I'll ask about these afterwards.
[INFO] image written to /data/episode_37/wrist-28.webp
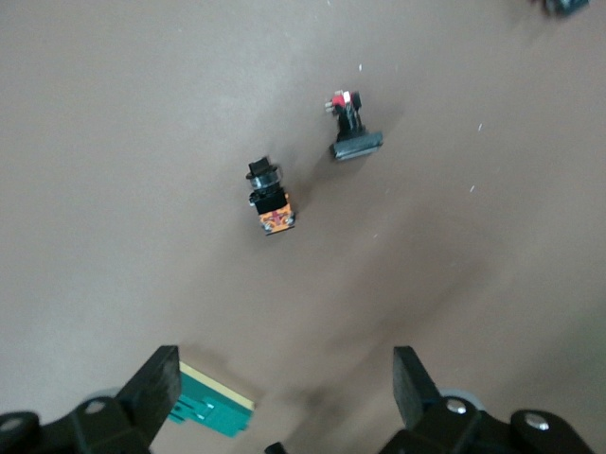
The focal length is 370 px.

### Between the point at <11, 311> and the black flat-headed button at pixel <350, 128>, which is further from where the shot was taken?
The point at <11, 311>.

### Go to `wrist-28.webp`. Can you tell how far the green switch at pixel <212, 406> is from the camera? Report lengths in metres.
About 0.452 metres.

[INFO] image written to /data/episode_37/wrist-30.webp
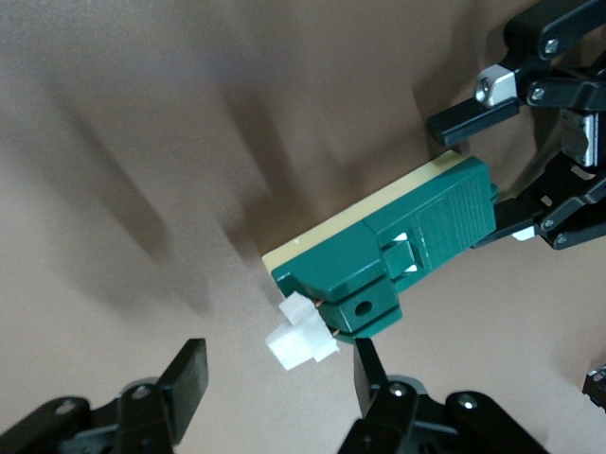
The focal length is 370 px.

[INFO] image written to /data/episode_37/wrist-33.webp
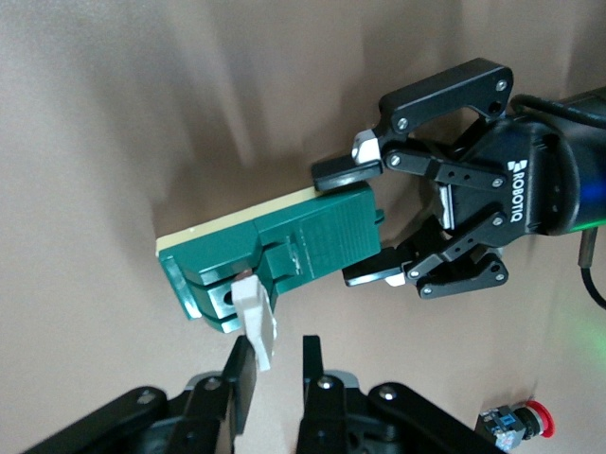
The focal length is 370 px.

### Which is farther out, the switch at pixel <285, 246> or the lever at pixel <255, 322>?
The switch.

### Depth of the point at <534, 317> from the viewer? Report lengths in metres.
About 0.352 metres.

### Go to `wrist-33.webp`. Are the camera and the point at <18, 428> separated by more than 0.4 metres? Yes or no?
No.

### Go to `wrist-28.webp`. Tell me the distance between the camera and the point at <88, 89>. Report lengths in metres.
About 0.361 metres.

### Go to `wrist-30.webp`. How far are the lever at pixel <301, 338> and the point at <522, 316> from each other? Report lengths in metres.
About 0.222 metres.

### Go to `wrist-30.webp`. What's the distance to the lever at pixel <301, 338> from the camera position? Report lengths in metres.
About 0.160 metres.

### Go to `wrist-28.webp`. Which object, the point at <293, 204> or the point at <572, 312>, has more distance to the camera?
The point at <572, 312>.

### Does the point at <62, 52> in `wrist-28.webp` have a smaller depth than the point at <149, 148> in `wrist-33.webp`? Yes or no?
No.

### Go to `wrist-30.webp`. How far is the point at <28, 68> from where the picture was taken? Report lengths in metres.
About 0.126 metres.

